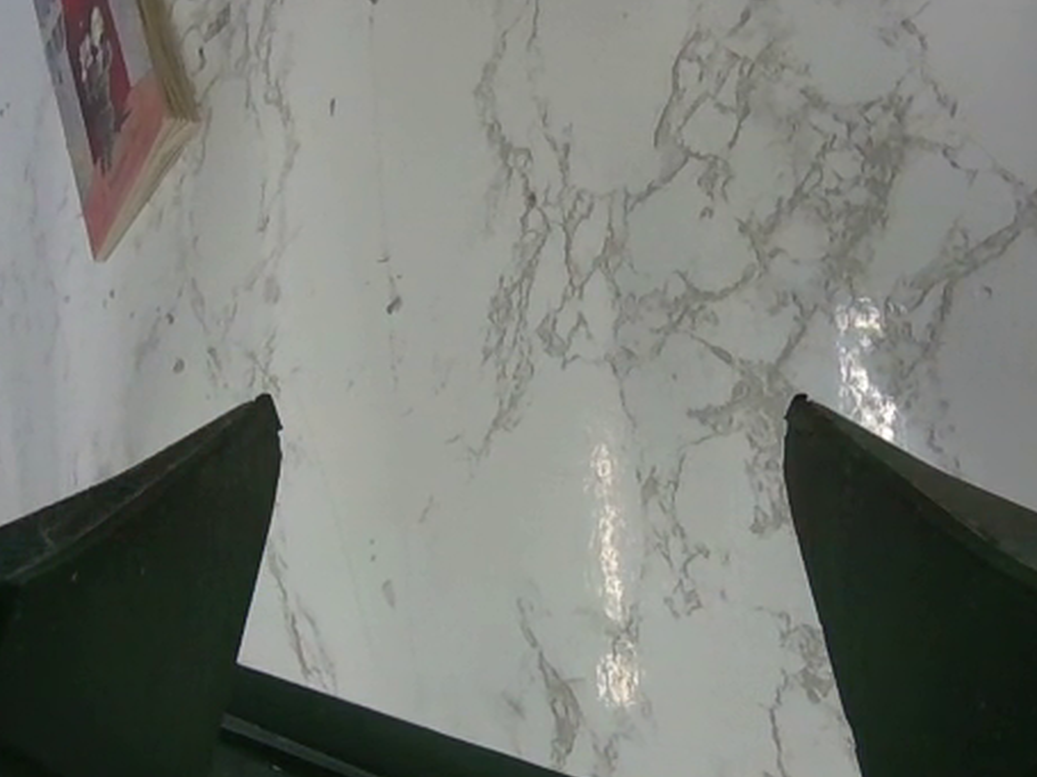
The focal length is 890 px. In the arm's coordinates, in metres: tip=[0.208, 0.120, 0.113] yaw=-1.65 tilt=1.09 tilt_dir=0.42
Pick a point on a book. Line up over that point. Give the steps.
Book: pixel (126, 101)
Where the gripper would land: (807, 388)
Offset right in the image ≈ -0.362 m
Offset up in the image ≈ 0.132 m
Image right, in the arm's axes = (cos(yaw), sin(yaw)) = (cos(-1.65), sin(-1.65)) = (-0.079, -0.997)
Image up, in the arm's axes = (-sin(yaw), cos(yaw)) = (0.997, -0.079)
Move = offset right × image right + offset up × image up = -0.362 × (-0.079, -0.997) + 0.132 × (0.997, -0.079) = (0.160, 0.350) m
New position = tip + move = (0.208, 0.120) + (0.160, 0.350) = (0.368, 0.470) m
Distance to move = √(0.160² + 0.350²) = 0.385 m
Lined up before moving (within 0.02 m)? 0.385 ≥ 0.02, so no
